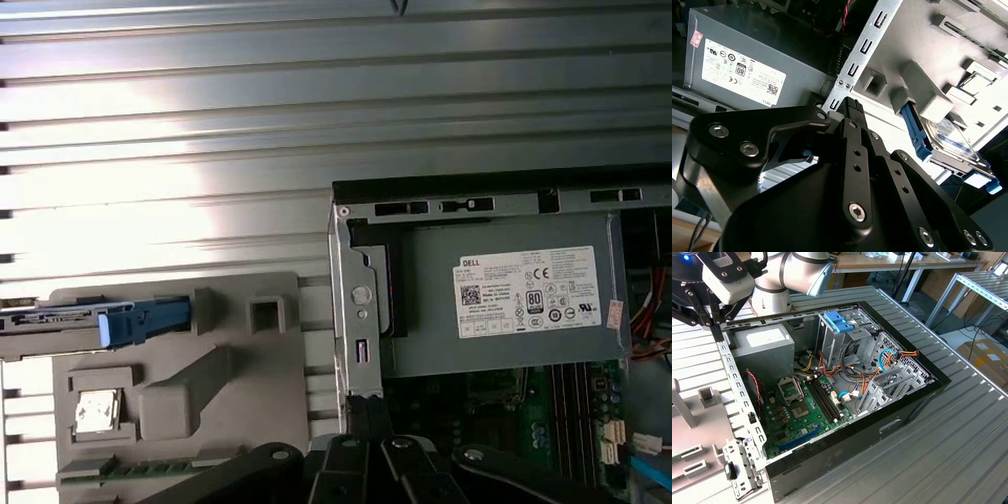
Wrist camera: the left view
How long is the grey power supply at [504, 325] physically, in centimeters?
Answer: It measures roughly 11.9 centimeters.
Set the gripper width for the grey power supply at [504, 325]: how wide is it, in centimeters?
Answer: Close to 7.7 centimeters.
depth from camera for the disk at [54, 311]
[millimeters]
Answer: 220 millimeters from the camera.
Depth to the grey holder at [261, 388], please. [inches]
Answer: It's roughly 14.3 inches from the lens.
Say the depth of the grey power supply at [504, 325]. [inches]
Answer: It's 8.5 inches away.
